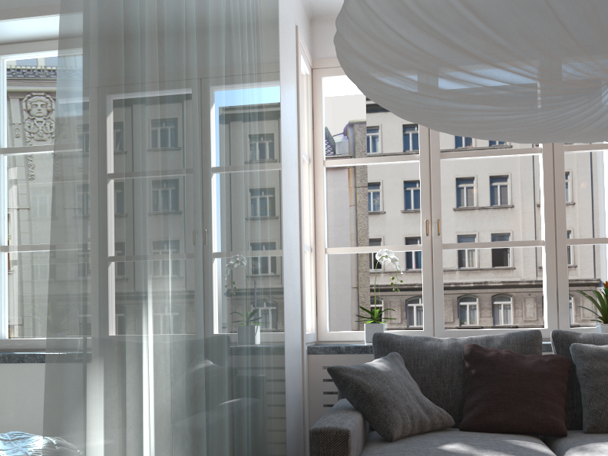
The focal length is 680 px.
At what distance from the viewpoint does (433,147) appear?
4049 mm

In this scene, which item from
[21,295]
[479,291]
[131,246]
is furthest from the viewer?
[479,291]

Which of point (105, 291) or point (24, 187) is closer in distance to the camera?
point (24, 187)

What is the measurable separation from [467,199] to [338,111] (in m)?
14.1

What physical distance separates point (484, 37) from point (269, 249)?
64.4 inches

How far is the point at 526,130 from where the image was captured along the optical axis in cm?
188

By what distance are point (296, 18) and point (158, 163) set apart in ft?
7.74

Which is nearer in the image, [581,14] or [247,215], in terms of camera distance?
[581,14]

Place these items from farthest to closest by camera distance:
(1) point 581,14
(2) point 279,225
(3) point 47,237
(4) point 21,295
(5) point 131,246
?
1. (2) point 279,225
2. (5) point 131,246
3. (1) point 581,14
4. (3) point 47,237
5. (4) point 21,295

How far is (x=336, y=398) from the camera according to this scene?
364 cm

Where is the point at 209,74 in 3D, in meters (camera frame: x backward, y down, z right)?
(-2.14, -0.46, -0.29)

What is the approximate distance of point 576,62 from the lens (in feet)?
4.61

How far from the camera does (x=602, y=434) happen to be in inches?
112

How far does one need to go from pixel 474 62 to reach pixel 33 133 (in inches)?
34.9

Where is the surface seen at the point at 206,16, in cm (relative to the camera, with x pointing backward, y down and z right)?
(-214, -64, -30)

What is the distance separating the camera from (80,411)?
1214 millimetres

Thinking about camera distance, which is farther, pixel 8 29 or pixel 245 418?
pixel 245 418

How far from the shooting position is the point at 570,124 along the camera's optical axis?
72.0 inches

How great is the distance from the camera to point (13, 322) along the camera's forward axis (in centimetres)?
104

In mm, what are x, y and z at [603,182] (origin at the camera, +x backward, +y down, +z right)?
(-53468, -3476, 23246)

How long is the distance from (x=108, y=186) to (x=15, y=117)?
1.07 feet

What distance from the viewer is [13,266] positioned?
1.05 m

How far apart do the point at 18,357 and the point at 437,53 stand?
1.00 m
